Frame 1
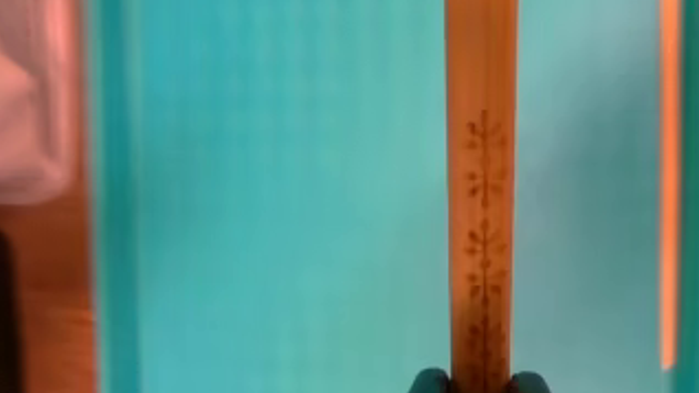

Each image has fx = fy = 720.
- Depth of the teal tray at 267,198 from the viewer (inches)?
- around 14.7 inches
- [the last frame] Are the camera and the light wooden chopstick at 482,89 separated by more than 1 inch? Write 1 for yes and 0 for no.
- 1
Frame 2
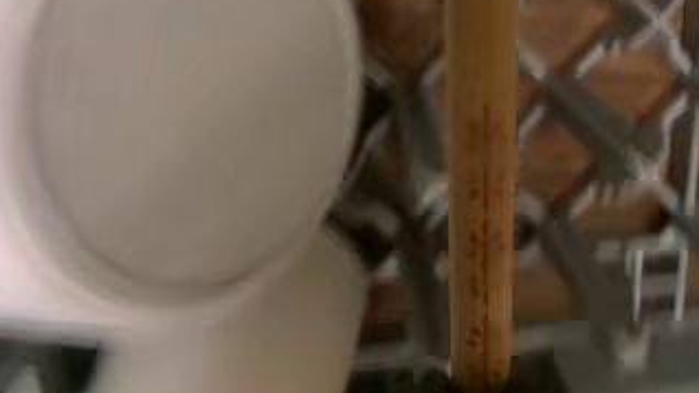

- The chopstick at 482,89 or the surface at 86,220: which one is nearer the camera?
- the chopstick at 482,89
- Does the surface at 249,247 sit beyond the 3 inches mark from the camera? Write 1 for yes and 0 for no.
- 1
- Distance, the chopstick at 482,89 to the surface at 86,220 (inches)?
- around 3.1 inches
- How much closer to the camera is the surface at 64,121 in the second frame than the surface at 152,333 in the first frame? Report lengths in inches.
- 11.2 inches
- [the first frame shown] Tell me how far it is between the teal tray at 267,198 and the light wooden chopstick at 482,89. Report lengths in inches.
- around 11.9 inches
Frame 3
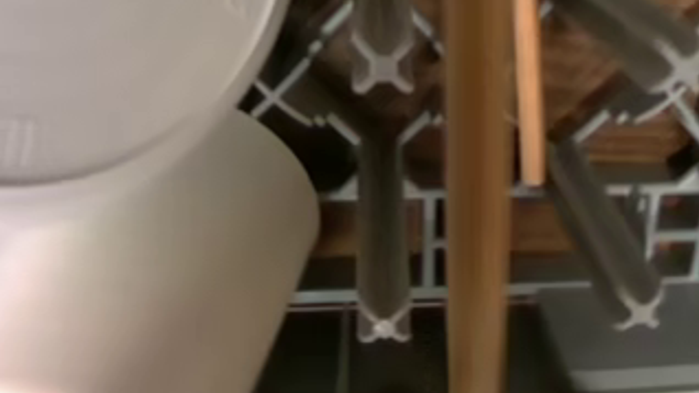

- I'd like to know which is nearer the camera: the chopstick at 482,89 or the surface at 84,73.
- the chopstick at 482,89
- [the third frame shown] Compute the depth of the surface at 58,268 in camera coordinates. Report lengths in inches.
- around 5.7 inches
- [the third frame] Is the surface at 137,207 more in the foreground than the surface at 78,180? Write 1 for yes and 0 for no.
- 0
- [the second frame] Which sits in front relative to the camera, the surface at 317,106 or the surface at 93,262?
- the surface at 93,262
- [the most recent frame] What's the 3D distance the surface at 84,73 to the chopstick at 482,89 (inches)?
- around 2.5 inches
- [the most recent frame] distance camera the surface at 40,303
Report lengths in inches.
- around 5.5 inches
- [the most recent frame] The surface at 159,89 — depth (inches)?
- around 4.8 inches
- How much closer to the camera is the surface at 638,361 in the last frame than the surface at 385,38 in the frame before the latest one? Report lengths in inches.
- 1.3 inches
